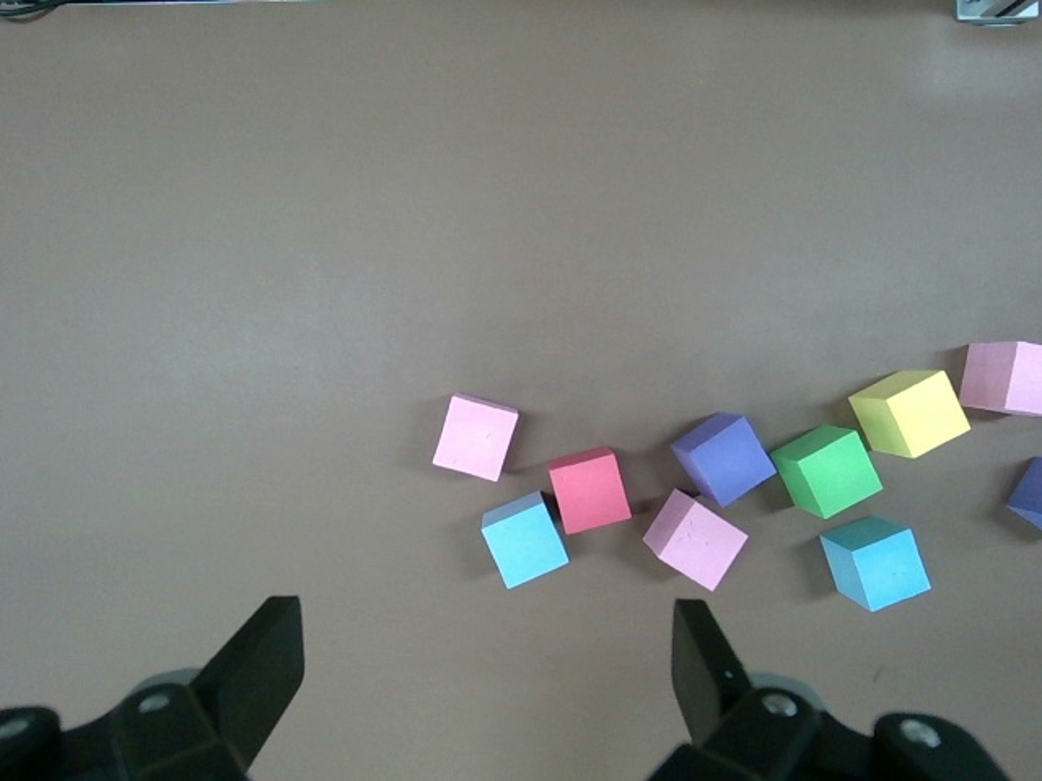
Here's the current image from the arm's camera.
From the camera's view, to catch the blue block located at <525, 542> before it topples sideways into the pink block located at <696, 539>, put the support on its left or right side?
right
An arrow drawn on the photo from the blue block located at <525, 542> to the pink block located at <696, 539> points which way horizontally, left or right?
right
